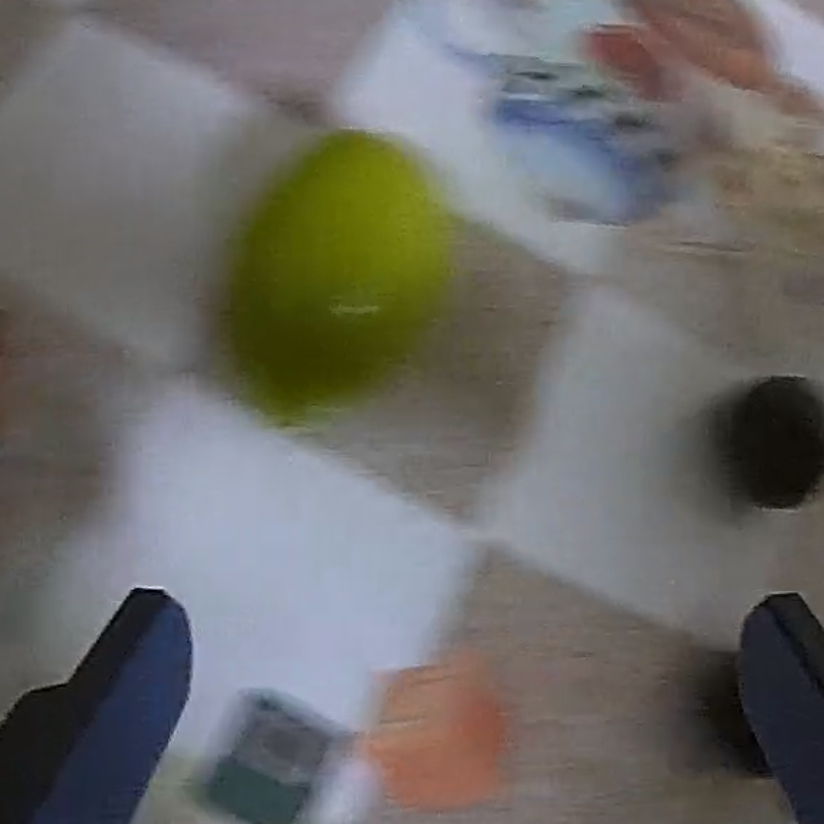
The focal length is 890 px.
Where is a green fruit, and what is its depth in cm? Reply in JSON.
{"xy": [344, 253], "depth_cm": 14.4}
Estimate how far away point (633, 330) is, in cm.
19.3
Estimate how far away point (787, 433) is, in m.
0.171
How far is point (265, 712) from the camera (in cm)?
14.8
